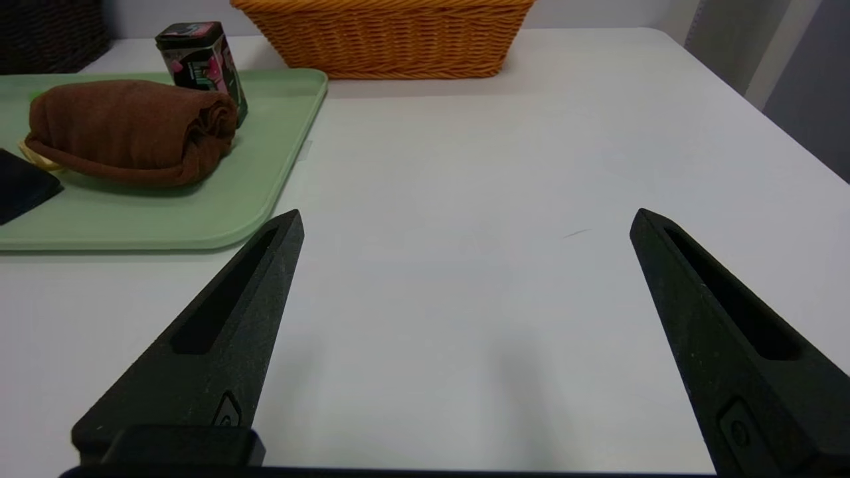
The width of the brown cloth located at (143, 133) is 70 mm.
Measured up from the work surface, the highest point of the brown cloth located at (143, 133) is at 65 mm.
